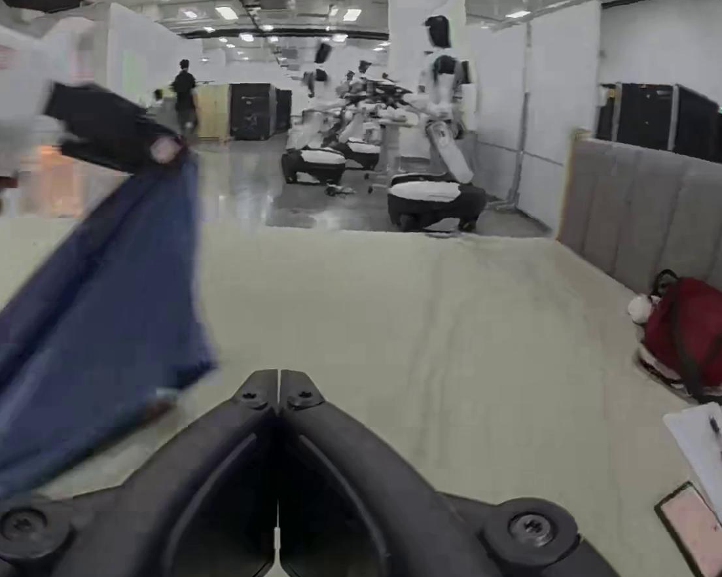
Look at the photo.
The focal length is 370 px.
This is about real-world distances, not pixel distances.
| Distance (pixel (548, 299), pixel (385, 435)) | 0.54 m |
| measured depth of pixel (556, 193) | 2.68 m |
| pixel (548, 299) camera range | 0.78 m |
